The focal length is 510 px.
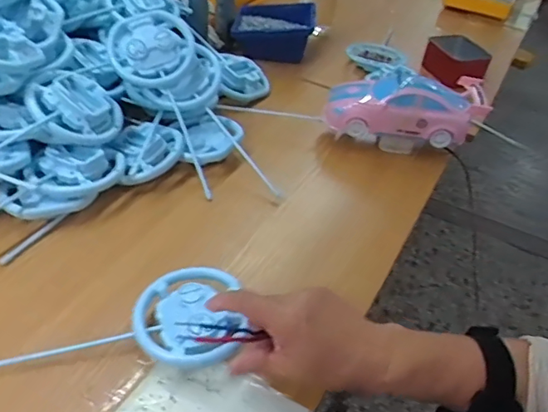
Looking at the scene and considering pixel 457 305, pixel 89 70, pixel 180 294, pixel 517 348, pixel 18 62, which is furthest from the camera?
pixel 457 305

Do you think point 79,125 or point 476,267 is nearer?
point 79,125

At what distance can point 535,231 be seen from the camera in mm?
1640

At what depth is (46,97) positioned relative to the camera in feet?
1.792

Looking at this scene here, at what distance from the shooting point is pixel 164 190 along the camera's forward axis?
61.2 cm

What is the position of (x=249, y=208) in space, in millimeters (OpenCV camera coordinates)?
(-30, 4, 616)

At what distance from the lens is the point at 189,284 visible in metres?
0.472

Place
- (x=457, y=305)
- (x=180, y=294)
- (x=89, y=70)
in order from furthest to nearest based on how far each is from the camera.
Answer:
(x=457, y=305) > (x=89, y=70) > (x=180, y=294)

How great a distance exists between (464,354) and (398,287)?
115.9 cm

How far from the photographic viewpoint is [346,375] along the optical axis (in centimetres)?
37.2

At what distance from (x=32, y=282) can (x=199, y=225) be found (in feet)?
0.599

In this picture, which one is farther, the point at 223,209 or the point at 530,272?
the point at 530,272

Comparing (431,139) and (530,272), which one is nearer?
(431,139)

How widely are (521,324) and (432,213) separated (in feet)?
1.368

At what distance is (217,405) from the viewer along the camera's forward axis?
0.415 metres

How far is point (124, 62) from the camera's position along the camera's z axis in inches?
24.07

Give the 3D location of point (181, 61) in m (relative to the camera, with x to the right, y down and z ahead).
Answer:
(-0.111, -0.174, 0.611)

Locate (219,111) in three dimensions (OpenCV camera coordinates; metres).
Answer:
(-0.076, -0.132, 0.713)

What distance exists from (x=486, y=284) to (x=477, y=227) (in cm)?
20.4

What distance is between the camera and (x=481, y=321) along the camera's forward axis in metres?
1.448

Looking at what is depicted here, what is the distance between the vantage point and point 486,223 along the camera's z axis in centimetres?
163.6

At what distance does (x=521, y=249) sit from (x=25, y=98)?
1.501 metres

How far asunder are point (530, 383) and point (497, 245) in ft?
4.324
